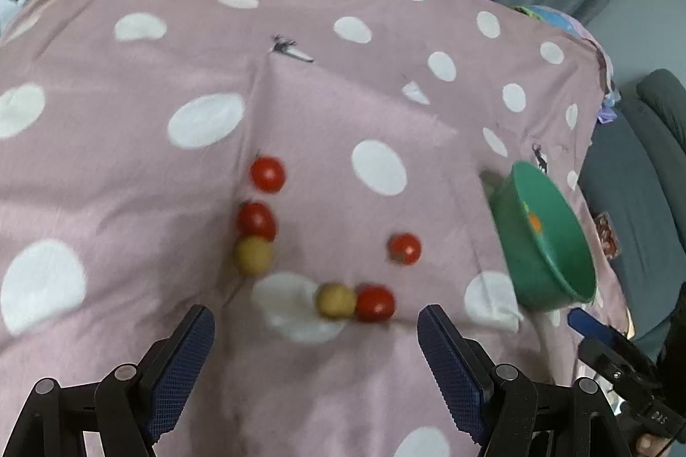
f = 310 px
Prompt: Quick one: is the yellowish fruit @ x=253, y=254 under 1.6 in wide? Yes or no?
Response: Yes

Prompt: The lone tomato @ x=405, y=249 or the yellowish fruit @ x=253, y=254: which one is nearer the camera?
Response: yellowish fruit

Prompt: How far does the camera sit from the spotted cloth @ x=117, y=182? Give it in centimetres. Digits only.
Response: 19.4

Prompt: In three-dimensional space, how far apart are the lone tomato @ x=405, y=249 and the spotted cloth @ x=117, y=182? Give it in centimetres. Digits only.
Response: 23.5

